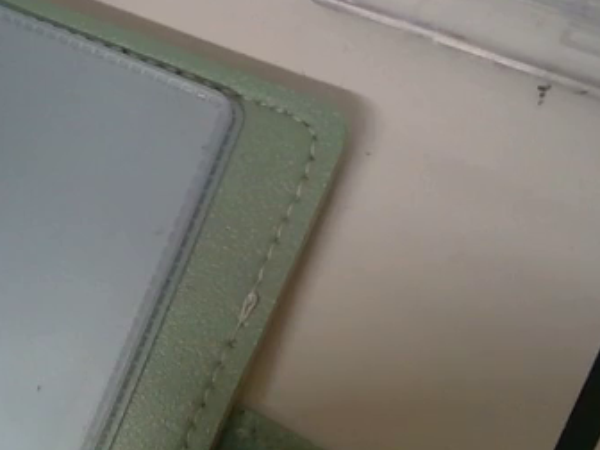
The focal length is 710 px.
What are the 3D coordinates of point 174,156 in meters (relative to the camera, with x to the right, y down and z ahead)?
(-0.017, -0.009, 0.096)

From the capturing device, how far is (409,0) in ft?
0.319

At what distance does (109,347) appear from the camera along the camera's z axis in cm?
9.4

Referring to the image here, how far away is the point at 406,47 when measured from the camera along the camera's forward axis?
97 mm

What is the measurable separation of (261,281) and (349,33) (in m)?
0.036

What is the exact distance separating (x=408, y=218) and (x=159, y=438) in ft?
0.144

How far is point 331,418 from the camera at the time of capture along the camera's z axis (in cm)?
9.3

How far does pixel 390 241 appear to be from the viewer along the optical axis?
94 mm

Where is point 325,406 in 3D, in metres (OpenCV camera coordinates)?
(0.003, 0.024, 0.093)

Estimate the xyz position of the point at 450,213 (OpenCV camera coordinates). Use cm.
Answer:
(1.9, -0.1, 9.3)

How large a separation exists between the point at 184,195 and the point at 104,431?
1.34 inches

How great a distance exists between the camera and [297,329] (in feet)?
0.312

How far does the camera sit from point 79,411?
9.4cm

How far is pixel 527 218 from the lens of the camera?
0.300 feet

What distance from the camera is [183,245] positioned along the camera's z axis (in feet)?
0.311

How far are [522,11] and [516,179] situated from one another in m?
0.022
